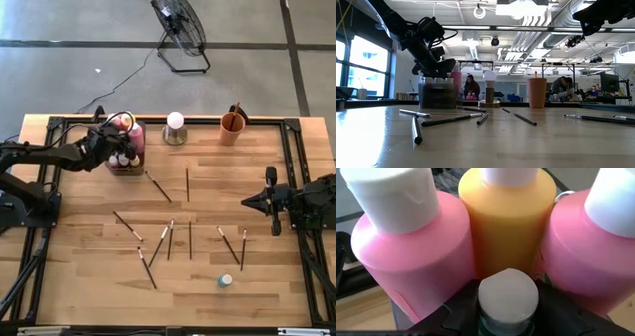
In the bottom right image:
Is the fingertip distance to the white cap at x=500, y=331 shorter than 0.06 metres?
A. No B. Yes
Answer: B.
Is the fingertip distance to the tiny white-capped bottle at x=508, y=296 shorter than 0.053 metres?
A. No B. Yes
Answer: B.
